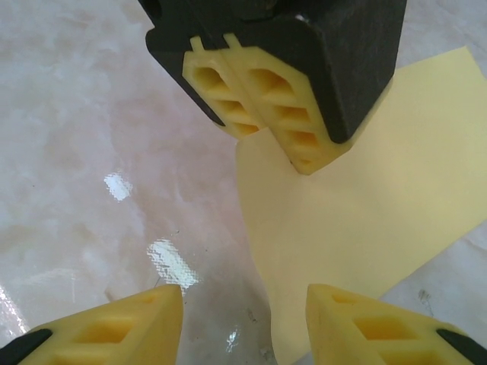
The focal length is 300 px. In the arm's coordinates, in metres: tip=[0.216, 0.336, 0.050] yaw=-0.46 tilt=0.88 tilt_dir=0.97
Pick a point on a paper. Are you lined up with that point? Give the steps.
Paper: at (366, 220)
Where the gripper would land if lowered straight down: (229, 304)
Offset right in the image ≈ 0.070 m
Offset up in the image ≈ 0.040 m
Image right, in the arm's axes = (cos(yaw), sin(yaw)) = (cos(-0.46), sin(-0.46)) = (0.896, -0.444)
Image up, in the arm's axes = (-sin(yaw), cos(yaw)) = (0.444, 0.896)
Move = offset right × image right + offset up × image up = 0.070 × (0.896, -0.444) + 0.040 × (0.444, 0.896) = (0.080, 0.005) m
Goal = tip + move = (0.216, 0.336) + (0.080, 0.005) = (0.296, 0.341) m
Length of the move = √(0.080² + 0.005²) = 0.080 m
Lined up (within 0.02 m)? 0.080 ≥ 0.02, so no
